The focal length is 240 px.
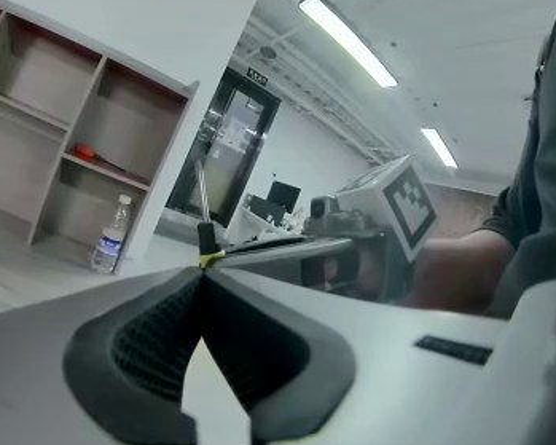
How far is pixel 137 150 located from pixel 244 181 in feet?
10.970

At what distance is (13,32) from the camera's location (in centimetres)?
23.2

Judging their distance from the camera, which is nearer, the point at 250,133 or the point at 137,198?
the point at 137,198

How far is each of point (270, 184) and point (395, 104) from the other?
88.49 inches

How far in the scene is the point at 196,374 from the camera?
47.4cm

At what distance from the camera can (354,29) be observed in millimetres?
1433

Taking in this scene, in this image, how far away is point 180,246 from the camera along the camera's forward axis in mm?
3073

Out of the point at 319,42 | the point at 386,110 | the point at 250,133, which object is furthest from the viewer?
the point at 250,133

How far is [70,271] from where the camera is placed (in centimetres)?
45.7

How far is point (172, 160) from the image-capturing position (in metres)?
0.675

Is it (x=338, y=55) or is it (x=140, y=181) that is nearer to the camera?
(x=140, y=181)

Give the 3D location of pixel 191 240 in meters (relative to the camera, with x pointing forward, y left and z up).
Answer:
(3.451, 1.235, -0.295)

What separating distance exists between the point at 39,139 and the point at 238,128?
343.3 centimetres

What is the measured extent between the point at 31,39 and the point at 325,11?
1730 mm

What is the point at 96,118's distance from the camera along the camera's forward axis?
49.1 cm

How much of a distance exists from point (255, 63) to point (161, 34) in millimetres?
2816

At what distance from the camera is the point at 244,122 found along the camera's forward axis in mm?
3612

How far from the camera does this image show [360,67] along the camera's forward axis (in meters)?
2.461

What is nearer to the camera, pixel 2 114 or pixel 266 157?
pixel 2 114

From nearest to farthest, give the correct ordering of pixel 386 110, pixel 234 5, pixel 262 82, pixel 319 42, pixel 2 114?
pixel 2 114
pixel 234 5
pixel 319 42
pixel 262 82
pixel 386 110

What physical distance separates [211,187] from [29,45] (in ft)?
11.226

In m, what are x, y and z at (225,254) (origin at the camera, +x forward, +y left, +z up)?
(0.171, 0.036, -0.023)

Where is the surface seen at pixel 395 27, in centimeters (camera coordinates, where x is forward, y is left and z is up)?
(173.2, -119.5, 160.4)
